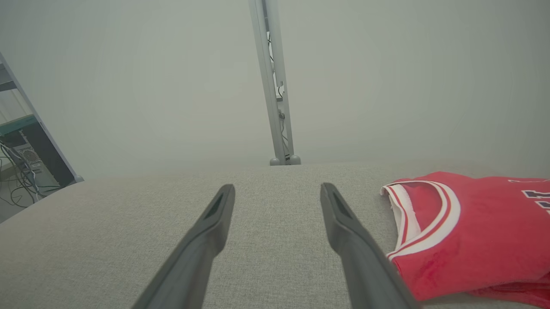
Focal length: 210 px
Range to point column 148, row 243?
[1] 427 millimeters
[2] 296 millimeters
2
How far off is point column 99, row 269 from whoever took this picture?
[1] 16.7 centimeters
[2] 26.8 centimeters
2
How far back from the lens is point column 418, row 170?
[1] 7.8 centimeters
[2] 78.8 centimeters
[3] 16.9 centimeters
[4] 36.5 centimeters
4
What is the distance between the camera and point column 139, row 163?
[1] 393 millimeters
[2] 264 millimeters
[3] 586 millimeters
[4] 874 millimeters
4
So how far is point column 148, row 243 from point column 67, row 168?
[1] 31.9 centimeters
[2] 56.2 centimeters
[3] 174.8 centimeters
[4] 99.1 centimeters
4
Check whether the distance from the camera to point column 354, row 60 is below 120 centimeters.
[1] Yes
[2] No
1
